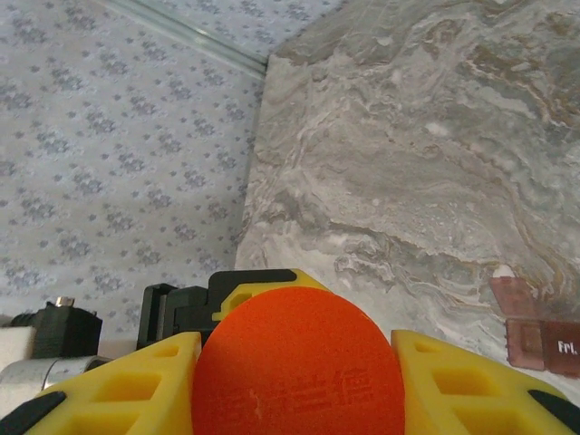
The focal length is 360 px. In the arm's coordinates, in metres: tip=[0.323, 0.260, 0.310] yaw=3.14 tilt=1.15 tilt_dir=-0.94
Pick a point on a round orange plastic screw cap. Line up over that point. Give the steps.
Round orange plastic screw cap: pixel (296, 362)
Going straight down, the gripper lands at: (295, 351)
Gap right in the image ≈ 0.010 m
Gap up in the image ≈ -0.003 m
Image right, in the arm's axes = (cos(yaw), sin(yaw)) = (cos(3.14), sin(3.14)) = (-1.000, 0.002)
Image up, in the arm's axes = (-sin(yaw), cos(yaw)) = (-0.002, -1.000)
Move = gap right × image right + gap up × image up = 0.010 × (-1.000, 0.002) + (-0.003) × (-0.002, -1.000) = (-0.010, 0.003) m
Goal = tip + move = (0.323, 0.260) + (-0.010, 0.003) = (0.313, 0.263) m
Distance to move = √((-0.010)² + 0.003²) = 0.010 m
Lined up before the move (within 0.02 m)? 0.010 < 0.02, so yes
